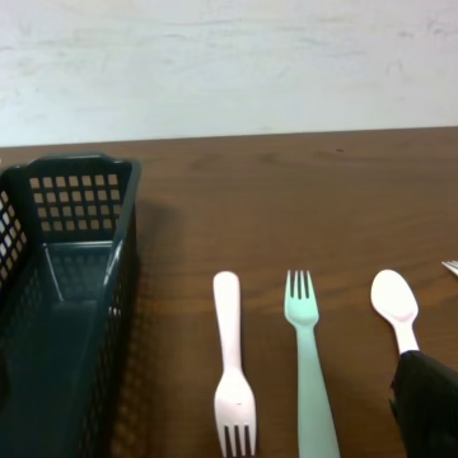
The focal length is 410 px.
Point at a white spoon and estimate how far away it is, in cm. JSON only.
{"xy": [392, 294], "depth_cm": 32.4}
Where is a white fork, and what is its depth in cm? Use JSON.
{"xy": [235, 419], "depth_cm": 24.9}
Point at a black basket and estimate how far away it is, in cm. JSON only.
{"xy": [20, 281], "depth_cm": 36.7}
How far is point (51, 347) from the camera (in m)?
0.30
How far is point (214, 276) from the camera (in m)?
0.36
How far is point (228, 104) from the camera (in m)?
0.58
